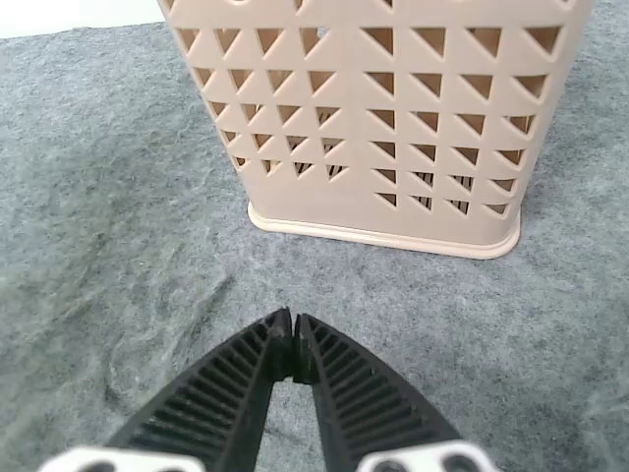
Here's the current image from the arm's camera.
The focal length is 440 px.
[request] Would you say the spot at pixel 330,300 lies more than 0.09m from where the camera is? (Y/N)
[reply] Y
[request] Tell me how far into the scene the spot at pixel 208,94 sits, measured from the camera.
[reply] 0.174m
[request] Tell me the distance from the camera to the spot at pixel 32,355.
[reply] 0.208m
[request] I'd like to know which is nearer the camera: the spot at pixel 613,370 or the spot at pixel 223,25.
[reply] The spot at pixel 223,25
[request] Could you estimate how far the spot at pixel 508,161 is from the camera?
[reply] 0.165m
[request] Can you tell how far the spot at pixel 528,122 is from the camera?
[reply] 0.153m
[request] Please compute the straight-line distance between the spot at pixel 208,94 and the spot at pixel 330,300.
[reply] 0.103m
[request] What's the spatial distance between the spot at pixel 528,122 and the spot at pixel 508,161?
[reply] 0.017m
